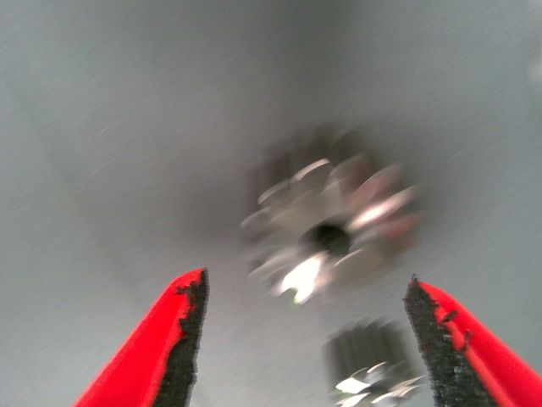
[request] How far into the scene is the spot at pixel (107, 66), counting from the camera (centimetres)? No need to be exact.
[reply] 9 centimetres or so.
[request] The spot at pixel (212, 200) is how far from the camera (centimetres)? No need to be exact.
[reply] 12 centimetres, roughly.
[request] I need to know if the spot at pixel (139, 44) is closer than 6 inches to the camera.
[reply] Yes
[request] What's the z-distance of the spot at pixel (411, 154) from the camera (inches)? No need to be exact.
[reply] Depth: 5 inches.
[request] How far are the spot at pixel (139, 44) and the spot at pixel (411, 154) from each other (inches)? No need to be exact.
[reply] The distance is about 4 inches.
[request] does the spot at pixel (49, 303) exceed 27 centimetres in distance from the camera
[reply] No
